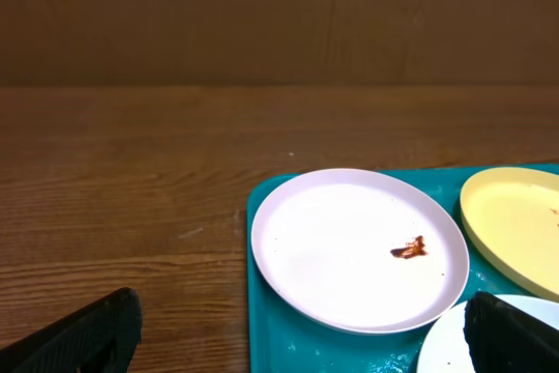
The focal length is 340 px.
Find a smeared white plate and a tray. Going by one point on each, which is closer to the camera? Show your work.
Smeared white plate: at (342, 213), depth ≈ 33.9 cm
Tray: at (296, 346), depth ≈ 23.8 cm
Depths: 23.8 < 33.9
Answer: tray
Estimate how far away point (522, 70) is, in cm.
65.0
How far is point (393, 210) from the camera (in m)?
0.345
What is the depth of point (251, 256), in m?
0.278
